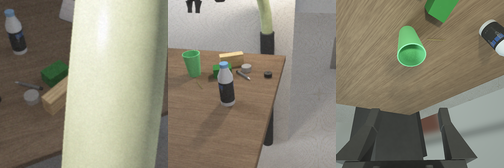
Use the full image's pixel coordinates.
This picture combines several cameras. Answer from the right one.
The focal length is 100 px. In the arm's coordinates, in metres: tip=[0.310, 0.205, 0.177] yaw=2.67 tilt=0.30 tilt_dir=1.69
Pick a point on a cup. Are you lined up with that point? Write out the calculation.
Cup: at (410, 51)
Going straight down, the gripper lands at: (397, 15)
Error right in the image ~ 0.023 m
Error up in the image ~ -0.083 m
Image right, in the arm's axes = (cos(yaw), sin(yaw)) = (cos(2.67), sin(2.67)) = (-0.891, 0.454)
Image up, in the arm's axes = (-sin(yaw), cos(yaw)) = (-0.454, -0.891)
Move = error right * image right + error up * image up = 0.023 * (-0.891, 0.454) + (-0.083) * (-0.454, -0.891) = (0.017, 0.084) m
New position = tip + move = (0.310, 0.205) + (0.017, 0.084) = (0.327, 0.289) m
Distance to move = sqrt(0.017**2 + 0.084**2) = 0.086 m
Lined up (within 0.02 m)? 0.086 >= 0.02, so no
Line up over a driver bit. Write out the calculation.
Driver bit: at (436, 39)
Going straight down, the gripper lands at: (397, 15)
Error right in the image ~ 0.118 m
Error up in the image ~ -0.079 m
Image right, in the arm's axes = (cos(yaw), sin(yaw)) = (cos(2.67), sin(2.67)) = (-0.891, 0.454)
Image up, in the arm's axes = (-sin(yaw), cos(yaw)) = (-0.454, -0.891)
Move = error right * image right + error up * image up = 0.118 * (-0.891, 0.454) + (-0.079) * (-0.454, -0.891) = (-0.069, 0.124) m
New position = tip + move = (0.310, 0.205) + (-0.069, 0.124) = (0.241, 0.329) m
Distance to move = sqrt((-0.069)**2 + 0.124**2) = 0.142 m
Lined up before the move (within 0.02 m)? 0.142 >= 0.02, so no
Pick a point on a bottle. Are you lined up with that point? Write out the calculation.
Bottle: at (493, 35)
Going straight down, the gripper lands at: (397, 15)
Error right in the image ~ 0.276 m
Error up in the image ~ -0.044 m
Image right, in the arm's axes = (cos(yaw), sin(yaw)) = (cos(2.67), sin(2.67)) = (-0.891, 0.454)
Image up, in the arm's axes = (-sin(yaw), cos(yaw)) = (-0.454, -0.891)
Move = error right * image right + error up * image up = 0.276 * (-0.891, 0.454) + (-0.044) * (-0.454, -0.891) = (-0.226, 0.165) m
New position = tip + move = (0.310, 0.205) + (-0.226, 0.165) = (0.084, 0.370) m
Distance to move = sqrt((-0.226)**2 + 0.165**2) = 0.280 m
Lined up (within 0.02 m)? 0.280 >= 0.02, so no
